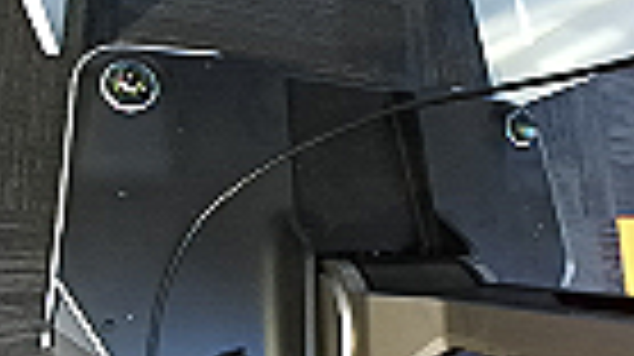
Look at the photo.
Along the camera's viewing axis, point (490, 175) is 590 mm out.
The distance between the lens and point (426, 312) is 281 mm.
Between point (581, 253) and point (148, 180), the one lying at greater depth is point (581, 253).
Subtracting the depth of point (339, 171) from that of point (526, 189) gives 82 mm.
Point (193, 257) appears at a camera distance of 392 mm.
